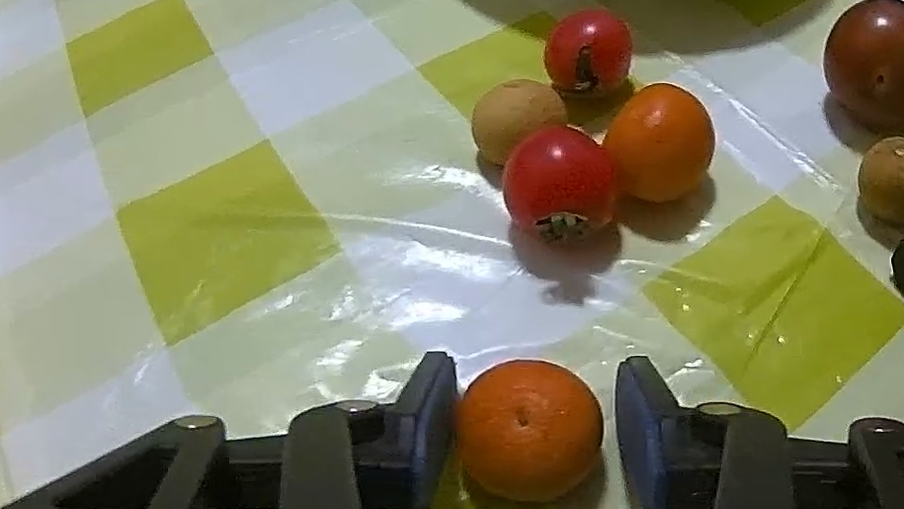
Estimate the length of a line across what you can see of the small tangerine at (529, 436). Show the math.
True size ≈ 3.0 cm
Opposite edges: (527, 504), (532, 359)
Size in the image = sqrt((532 - 527)^2 + (504 - 359)^2) = 145 px
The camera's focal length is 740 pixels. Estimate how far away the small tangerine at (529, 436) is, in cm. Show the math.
Distance from the camera = focal length * true size / size in the image = 740 * 3.0 / 145 = 15.3 cm
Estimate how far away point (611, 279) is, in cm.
19.0
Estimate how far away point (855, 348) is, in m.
0.172
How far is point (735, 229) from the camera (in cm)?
19.9
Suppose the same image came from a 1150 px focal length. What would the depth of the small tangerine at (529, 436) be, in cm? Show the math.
Distance from the camera = focal length * true size / size in the image = 1150 * 3.0 / 145 = 23.8 cm
